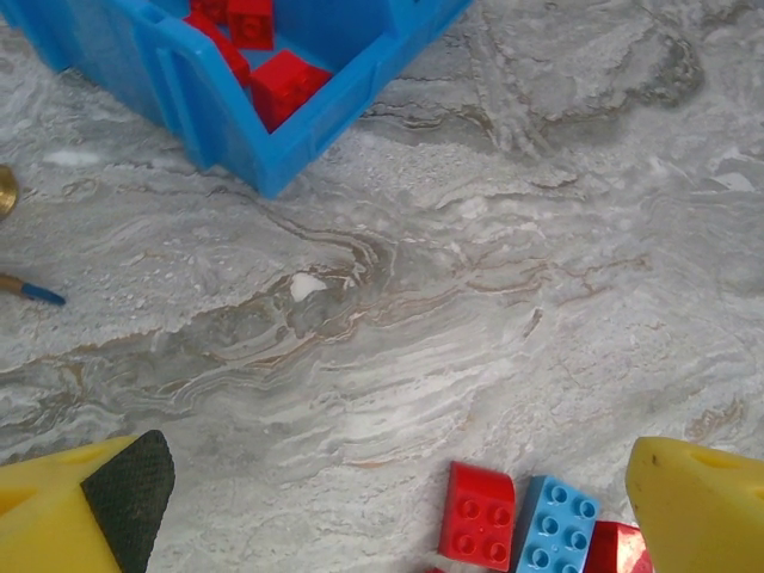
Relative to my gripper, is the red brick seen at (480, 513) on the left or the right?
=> I'm going with right.
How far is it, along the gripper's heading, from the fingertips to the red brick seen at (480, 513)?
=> Approx. 3.6 inches.
